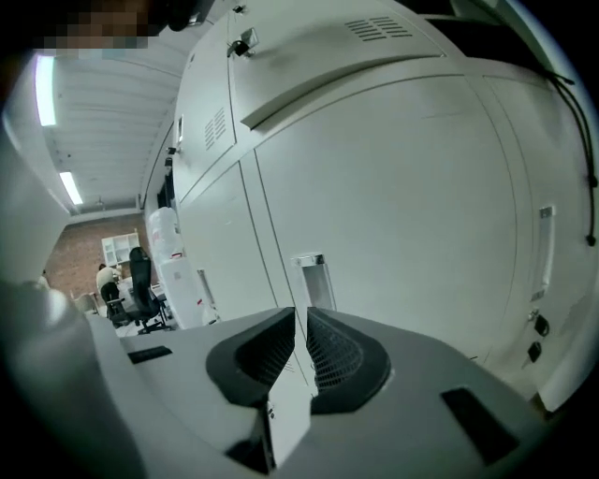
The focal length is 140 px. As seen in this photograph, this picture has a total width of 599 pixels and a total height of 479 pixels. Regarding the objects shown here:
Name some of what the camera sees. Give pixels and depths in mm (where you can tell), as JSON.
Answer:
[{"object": "recessed handle", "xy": [311, 272], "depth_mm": 148}, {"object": "office chair", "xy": [143, 282]}]

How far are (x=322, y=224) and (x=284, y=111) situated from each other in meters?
0.134

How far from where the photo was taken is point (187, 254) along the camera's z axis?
31.3cm

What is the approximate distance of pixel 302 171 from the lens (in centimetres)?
13.2

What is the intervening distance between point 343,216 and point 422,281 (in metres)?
0.092

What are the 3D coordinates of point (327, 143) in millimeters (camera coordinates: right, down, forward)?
(25, -88, 115)

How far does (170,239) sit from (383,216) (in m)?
1.496

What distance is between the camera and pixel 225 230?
0.685 feet

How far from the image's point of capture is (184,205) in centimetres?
27.7

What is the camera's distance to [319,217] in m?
0.133

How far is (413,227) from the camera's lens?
3.80 inches

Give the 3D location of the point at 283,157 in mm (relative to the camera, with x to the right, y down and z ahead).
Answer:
(-18, -87, 139)

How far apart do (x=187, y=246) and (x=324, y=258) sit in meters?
0.349

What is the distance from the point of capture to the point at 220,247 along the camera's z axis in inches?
8.83

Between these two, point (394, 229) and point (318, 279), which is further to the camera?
point (318, 279)

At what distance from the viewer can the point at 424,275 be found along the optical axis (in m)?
0.097

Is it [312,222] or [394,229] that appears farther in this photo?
[312,222]

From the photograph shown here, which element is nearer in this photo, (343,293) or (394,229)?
(394,229)
